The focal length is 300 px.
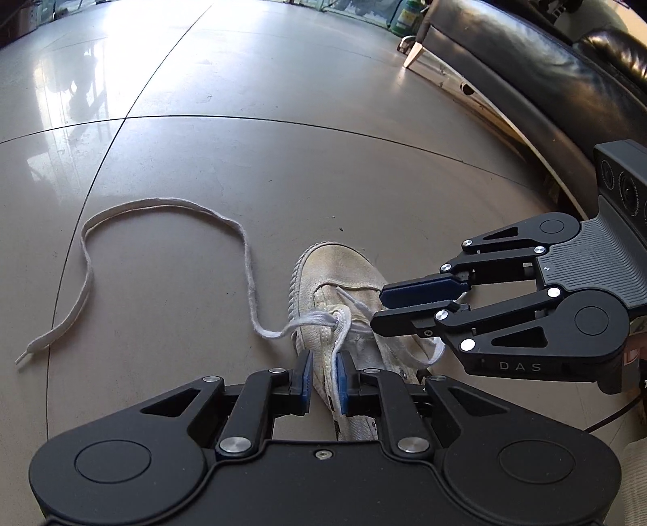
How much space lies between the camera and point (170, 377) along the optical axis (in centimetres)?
17.9

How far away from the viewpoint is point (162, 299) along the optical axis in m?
0.205

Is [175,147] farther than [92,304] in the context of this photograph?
Yes

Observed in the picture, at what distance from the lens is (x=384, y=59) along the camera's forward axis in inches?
32.35

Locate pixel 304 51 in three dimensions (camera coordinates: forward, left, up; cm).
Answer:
(61.8, 6.0, 59.4)

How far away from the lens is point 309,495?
0.150 feet

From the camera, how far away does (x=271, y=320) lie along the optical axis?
0.228 meters

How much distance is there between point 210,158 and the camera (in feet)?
0.983

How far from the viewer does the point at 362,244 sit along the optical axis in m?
0.302

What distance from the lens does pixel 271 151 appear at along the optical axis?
0.337 metres

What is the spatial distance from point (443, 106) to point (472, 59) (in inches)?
6.99

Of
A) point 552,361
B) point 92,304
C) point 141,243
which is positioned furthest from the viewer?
point 141,243

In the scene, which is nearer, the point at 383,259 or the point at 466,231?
the point at 383,259

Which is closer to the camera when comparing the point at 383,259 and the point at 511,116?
the point at 383,259

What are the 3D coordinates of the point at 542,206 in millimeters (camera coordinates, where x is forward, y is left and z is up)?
(589, -526, 182)

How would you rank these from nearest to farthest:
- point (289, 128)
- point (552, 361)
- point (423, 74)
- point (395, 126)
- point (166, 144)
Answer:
point (552, 361) < point (166, 144) < point (289, 128) < point (395, 126) < point (423, 74)

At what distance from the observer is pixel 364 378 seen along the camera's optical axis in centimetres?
10.4

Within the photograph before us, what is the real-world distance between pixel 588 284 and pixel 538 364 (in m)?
0.051

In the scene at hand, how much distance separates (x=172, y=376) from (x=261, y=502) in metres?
0.167

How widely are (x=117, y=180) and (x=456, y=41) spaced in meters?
0.916

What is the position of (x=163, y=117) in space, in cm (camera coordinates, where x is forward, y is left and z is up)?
(31.6, 21.8, 21.7)

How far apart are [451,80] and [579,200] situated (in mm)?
729

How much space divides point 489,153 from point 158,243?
28.92 inches
